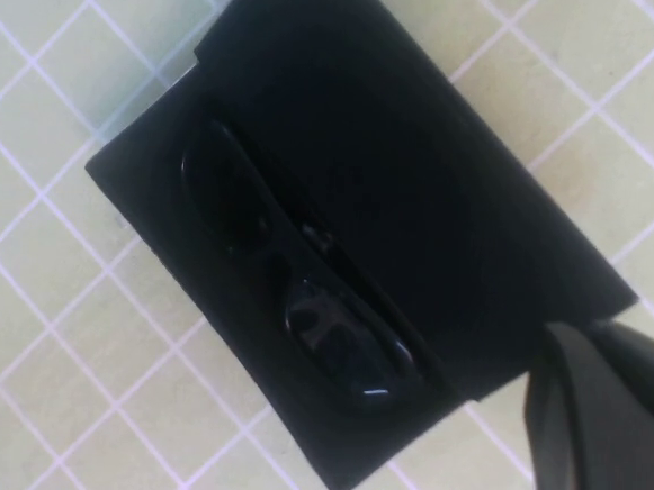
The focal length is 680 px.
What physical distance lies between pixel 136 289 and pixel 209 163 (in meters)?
0.077

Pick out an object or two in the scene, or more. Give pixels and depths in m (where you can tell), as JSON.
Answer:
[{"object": "glasses", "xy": [292, 289]}, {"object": "case", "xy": [451, 217], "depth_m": 0.230}]

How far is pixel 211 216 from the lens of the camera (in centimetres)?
26.6

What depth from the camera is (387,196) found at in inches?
9.44

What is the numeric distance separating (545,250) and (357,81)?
8.6cm

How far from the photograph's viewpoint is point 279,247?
0.851 feet

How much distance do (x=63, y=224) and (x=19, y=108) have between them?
5.9 cm

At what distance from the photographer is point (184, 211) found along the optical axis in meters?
0.267

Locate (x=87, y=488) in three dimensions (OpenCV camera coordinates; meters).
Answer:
(-0.109, 0.111, 0.311)

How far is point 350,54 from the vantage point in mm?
240

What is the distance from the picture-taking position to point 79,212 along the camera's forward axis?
31.4 centimetres

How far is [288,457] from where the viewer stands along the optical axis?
0.963 feet

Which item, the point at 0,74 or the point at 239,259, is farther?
the point at 0,74

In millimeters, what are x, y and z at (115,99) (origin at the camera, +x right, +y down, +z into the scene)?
(-96, -66, 312)

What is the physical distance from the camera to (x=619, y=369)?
0.098m

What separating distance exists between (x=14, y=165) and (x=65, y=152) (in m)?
0.027

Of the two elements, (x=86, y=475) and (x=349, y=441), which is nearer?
(x=349, y=441)

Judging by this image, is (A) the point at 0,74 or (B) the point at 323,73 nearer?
(B) the point at 323,73
